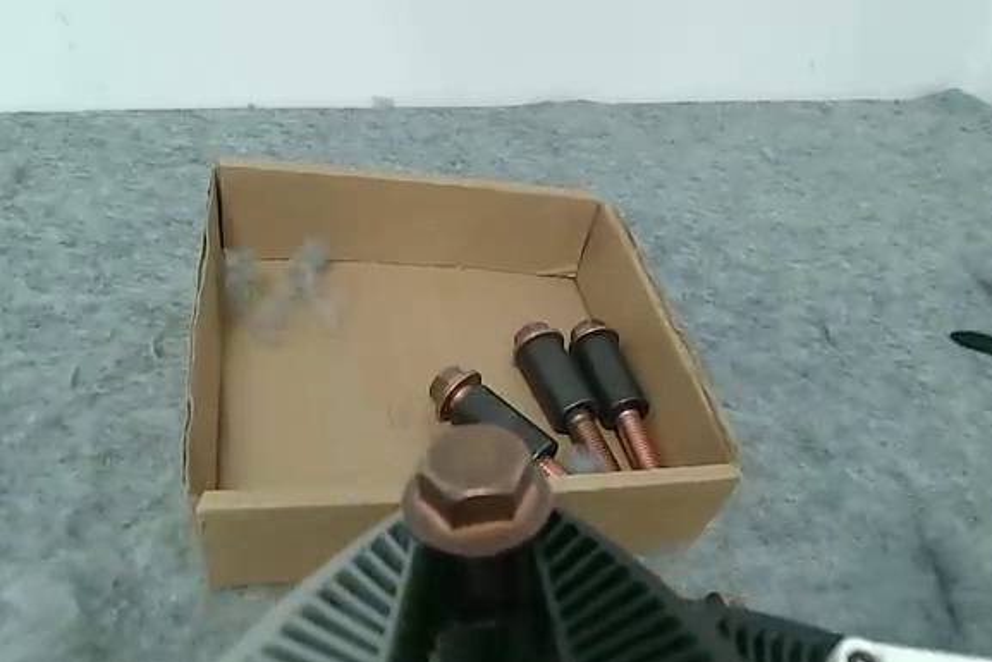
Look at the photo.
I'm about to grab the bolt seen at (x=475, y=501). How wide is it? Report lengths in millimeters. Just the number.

20

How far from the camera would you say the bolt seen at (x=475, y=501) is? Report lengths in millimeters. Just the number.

111

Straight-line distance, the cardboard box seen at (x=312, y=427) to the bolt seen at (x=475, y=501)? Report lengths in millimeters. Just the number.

186

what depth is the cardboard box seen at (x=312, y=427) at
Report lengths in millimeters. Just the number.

280

